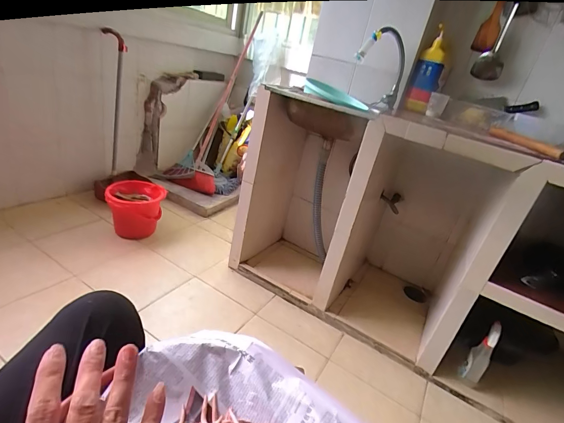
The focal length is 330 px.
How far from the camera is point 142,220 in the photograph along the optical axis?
1.447m

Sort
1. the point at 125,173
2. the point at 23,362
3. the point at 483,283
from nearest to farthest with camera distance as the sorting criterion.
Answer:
1. the point at 23,362
2. the point at 483,283
3. the point at 125,173

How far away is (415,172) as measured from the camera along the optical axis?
1440 mm

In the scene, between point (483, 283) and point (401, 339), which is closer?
point (483, 283)

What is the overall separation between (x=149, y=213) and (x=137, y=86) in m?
0.919

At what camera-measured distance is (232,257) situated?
4.733 ft

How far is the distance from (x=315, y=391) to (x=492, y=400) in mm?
951

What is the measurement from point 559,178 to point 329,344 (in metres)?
0.834

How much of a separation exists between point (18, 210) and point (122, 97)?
781mm

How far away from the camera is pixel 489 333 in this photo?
1.036 meters

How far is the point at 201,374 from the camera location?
1.548 feet

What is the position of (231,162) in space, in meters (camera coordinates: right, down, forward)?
(-0.348, -0.339, 2.245)

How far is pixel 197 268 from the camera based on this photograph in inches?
55.55

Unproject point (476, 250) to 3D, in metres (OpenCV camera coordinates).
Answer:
(0.572, 0.114, 0.960)

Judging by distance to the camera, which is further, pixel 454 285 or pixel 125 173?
pixel 125 173

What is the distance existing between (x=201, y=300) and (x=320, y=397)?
91.4 cm

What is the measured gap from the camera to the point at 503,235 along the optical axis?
2.886ft

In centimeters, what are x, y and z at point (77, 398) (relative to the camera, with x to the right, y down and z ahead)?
(-14.2, 13.0, 22.6)

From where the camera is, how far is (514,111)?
3.664 ft

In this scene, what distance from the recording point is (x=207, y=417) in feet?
1.440

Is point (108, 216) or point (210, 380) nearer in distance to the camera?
point (210, 380)

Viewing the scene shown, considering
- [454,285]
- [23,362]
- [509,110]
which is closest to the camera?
[23,362]

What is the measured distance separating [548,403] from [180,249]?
149.5 cm
